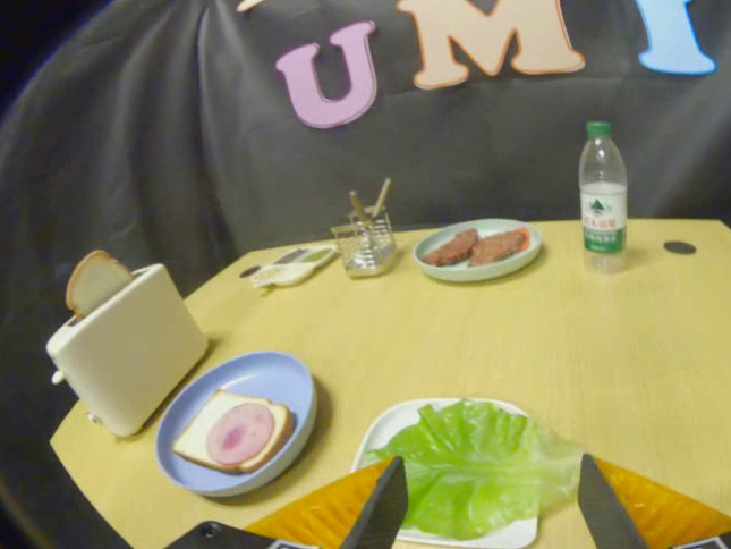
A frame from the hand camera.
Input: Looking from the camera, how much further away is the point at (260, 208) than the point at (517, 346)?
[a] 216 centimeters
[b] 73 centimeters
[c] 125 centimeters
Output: [b]
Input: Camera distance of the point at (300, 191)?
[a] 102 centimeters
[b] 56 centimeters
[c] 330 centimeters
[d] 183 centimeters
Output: [a]
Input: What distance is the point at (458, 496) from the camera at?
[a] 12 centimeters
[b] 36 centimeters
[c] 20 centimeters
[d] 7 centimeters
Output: [c]
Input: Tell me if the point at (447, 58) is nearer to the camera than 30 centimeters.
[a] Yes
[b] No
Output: [b]
